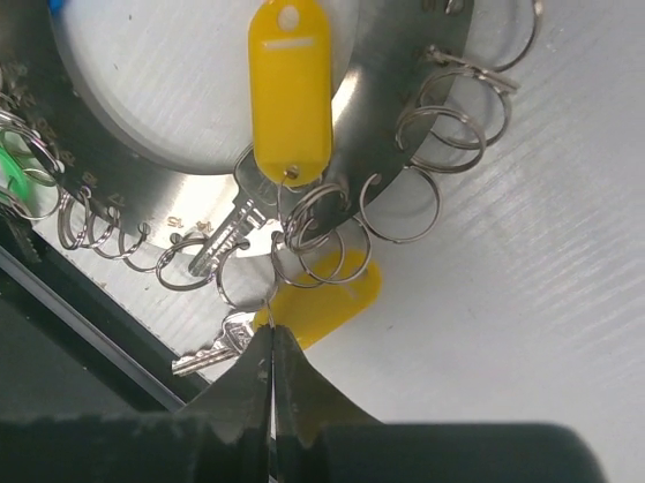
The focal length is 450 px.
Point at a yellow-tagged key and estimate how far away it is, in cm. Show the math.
Pixel: (290, 29)
Opposite edges: (252, 93), (330, 92)
Size in pixels = √((330 - 252)² + (93 - 92)²) = 78 px
Real size ≈ 2.1 cm
Depth = focal length × real size / size in pixels = 450 × 2.1 / 78 = 12.1 cm
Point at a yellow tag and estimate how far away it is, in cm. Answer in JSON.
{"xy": [315, 311], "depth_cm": 14.7}
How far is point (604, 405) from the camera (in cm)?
14.3
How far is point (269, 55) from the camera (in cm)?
11.4
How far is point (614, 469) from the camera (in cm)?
15.2
